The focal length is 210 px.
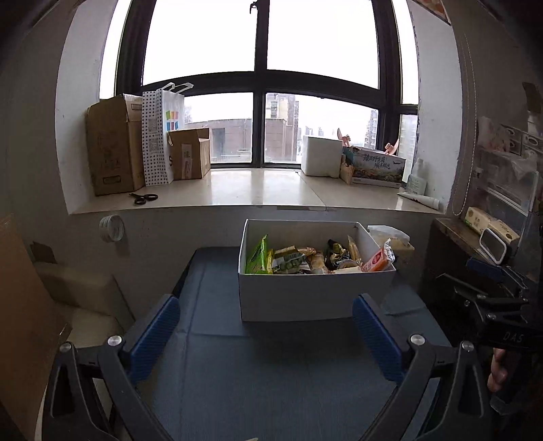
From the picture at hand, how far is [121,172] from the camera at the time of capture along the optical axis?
0.635m

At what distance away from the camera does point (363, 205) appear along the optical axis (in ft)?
1.979

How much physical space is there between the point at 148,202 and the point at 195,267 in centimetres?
26.7

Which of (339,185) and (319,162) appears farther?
(319,162)

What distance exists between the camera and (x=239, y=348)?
32.1cm

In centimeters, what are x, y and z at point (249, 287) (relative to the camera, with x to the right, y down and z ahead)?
(-2.9, 8.5, 33.1)

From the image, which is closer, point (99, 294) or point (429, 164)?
point (99, 294)

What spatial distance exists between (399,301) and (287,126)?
945 mm

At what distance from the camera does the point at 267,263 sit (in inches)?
16.34

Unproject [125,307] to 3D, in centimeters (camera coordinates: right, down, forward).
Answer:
(-60.8, 30.8, 70.2)

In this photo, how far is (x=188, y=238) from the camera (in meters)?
0.587

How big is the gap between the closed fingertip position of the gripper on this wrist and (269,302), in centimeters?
23.3

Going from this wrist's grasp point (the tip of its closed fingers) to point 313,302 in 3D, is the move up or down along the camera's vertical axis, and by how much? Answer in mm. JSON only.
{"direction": "down", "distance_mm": 84}

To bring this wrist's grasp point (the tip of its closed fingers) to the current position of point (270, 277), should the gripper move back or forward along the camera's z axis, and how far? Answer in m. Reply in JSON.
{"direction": "forward", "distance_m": 0.190}

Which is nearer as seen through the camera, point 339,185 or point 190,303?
point 190,303

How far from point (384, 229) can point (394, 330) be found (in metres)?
0.493

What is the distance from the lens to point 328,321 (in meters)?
0.377

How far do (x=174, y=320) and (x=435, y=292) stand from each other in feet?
4.018

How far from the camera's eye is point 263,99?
0.880 meters

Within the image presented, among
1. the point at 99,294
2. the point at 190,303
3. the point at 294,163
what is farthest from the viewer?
the point at 294,163

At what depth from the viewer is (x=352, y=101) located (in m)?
0.888

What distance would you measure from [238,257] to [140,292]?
46.0 centimetres

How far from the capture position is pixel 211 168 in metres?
1.030

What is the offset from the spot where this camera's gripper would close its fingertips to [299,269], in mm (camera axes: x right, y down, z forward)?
(59, 28, 242)

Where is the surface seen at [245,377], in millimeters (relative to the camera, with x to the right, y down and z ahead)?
(-34, 224, 273)

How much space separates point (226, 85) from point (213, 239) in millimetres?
791

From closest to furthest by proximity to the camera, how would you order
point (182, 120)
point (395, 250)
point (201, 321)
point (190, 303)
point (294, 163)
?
point (201, 321), point (190, 303), point (395, 250), point (182, 120), point (294, 163)
